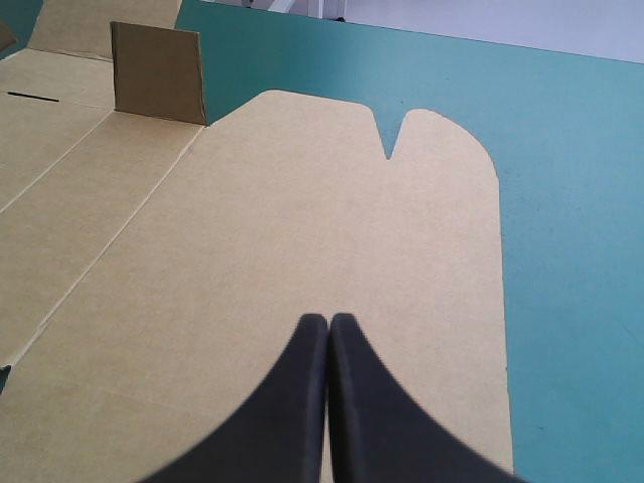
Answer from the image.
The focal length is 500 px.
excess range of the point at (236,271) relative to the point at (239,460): 29 centimetres
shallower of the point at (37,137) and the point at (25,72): the point at (37,137)
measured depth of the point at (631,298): 36 centimetres
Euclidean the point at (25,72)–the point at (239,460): 61 centimetres
